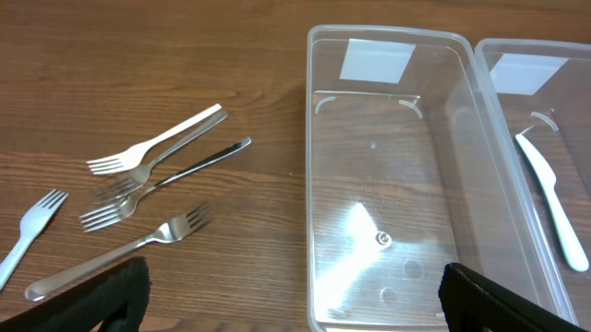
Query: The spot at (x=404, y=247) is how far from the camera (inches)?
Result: 12.8
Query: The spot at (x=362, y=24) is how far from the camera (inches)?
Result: 19.4
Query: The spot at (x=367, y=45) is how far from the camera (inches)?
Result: 13.8
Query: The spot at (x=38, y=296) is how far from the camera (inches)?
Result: 11.1
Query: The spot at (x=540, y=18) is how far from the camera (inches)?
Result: 20.6
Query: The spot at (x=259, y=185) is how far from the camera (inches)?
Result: 13.7
